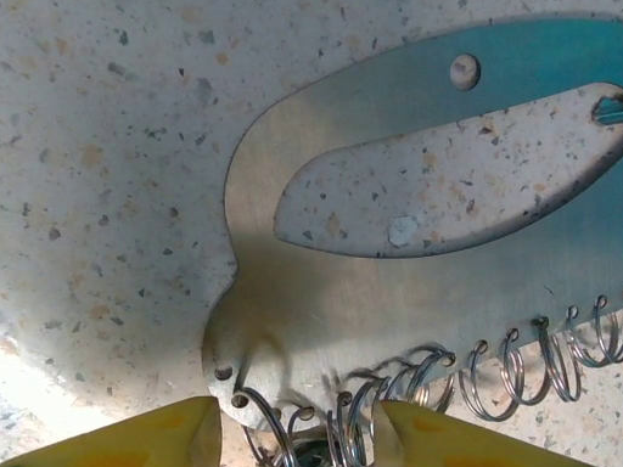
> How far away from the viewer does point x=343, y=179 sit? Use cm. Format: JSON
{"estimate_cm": 10.9}
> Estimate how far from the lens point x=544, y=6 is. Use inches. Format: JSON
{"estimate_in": 4.6}
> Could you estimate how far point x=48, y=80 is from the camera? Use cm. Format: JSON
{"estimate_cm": 8.5}
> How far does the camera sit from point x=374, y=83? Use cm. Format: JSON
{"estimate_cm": 10.7}
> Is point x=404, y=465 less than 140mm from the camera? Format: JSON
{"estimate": true}
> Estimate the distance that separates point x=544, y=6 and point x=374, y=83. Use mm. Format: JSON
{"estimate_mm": 49}
